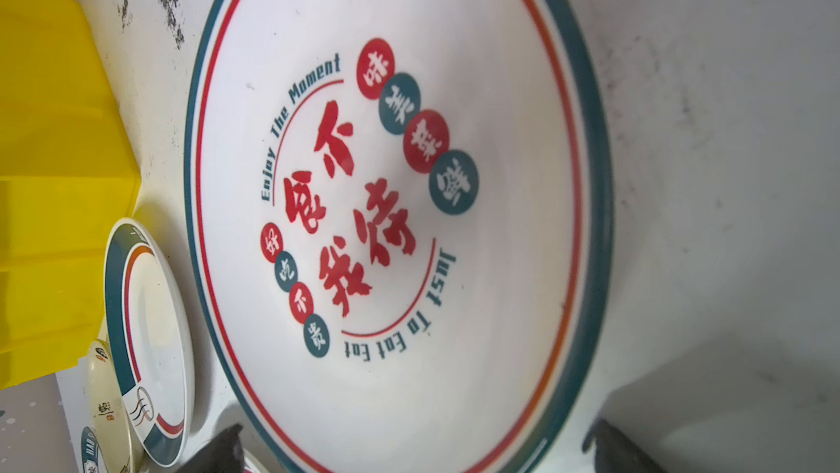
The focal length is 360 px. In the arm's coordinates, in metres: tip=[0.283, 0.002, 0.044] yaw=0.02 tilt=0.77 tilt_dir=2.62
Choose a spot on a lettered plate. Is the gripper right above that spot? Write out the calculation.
Lettered plate: at (398, 173)
Spot straight below the gripper: (472, 400)
Error right in the picture ≈ -0.029 m
Error up in the picture ≈ 0.070 m
Picture right, in the arm's axes = (cos(yaw), sin(yaw)) = (cos(0.02), sin(0.02)) = (1.000, 0.020)
Picture up, in the arm's axes = (-sin(yaw), cos(yaw)) = (-0.020, 1.000)
Move = error right * picture right + error up * picture up = -0.029 * (1.000, 0.020) + 0.070 * (-0.020, 1.000) = (-0.030, 0.069) m
Goal = tip + move = (0.283, 0.002) + (-0.030, 0.069) = (0.253, 0.071) m
Distance to move = sqrt((-0.030)^2 + 0.069^2) = 0.075 m
Lined up (within 0.02 m)? 0.075 >= 0.02, so no
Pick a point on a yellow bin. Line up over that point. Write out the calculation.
Yellow bin: at (39, 173)
Spot straight below the gripper: (472, 400)
Error right in the picture ≈ -0.296 m
Error up in the picture ≈ 0.080 m
Picture right, in the arm's axes = (cos(yaw), sin(yaw)) = (cos(0.02), sin(0.02)) = (1.000, 0.020)
Picture up, in the arm's axes = (-sin(yaw), cos(yaw)) = (-0.020, 1.000)
Move = error right * picture right + error up * picture up = -0.296 * (1.000, 0.020) + 0.080 * (-0.020, 1.000) = (-0.298, 0.074) m
Goal = tip + move = (0.283, 0.002) + (-0.298, 0.074) = (-0.015, 0.076) m
Distance to move = sqrt((-0.298)^2 + 0.074^2) = 0.307 m
Lined up before moving (within 0.02 m)? 0.307 >= 0.02, so no
